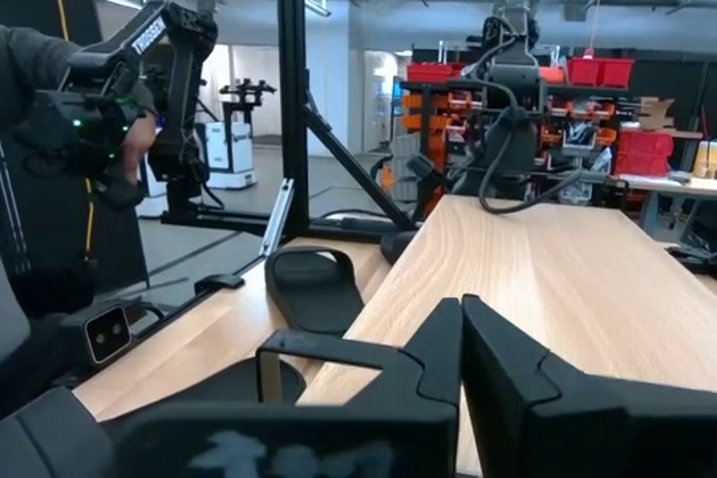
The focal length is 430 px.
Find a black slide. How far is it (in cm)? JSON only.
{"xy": [312, 290], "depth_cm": 52.4}
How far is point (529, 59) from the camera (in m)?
0.564
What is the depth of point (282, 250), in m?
0.579
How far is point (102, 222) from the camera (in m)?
2.034
